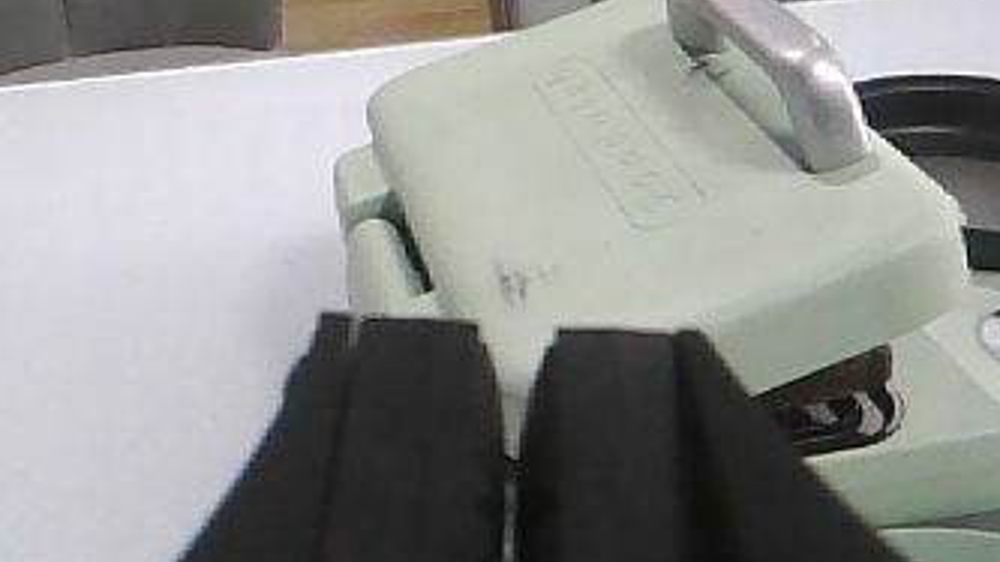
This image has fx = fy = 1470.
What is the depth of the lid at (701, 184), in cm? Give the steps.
Actual span ~ 16.8 cm
Endpoints: (416, 302), (860, 120)
Span in pixels = sqrt((860 - 416)**2 + (302 - 120)**2) = 480 px
Distance = focal length * actual span / span in pixels = 1470 * 16.8 / 480 = 51.5 cm
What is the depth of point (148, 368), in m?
0.627
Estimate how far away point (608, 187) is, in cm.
52.8
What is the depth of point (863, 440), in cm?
48.4
